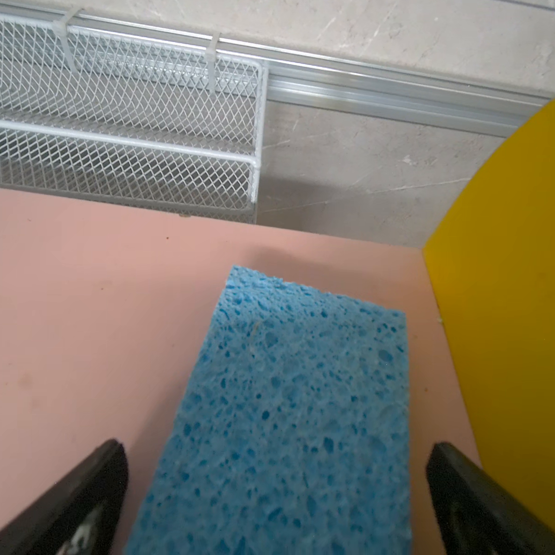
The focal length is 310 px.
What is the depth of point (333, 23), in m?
0.241
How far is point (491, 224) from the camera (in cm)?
12.4
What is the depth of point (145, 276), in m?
0.139
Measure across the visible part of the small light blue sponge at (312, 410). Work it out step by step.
True size: about 7.6 cm
Endpoints: (178, 410), (407, 410)
Size in the image = 407 - 178 = 229 px
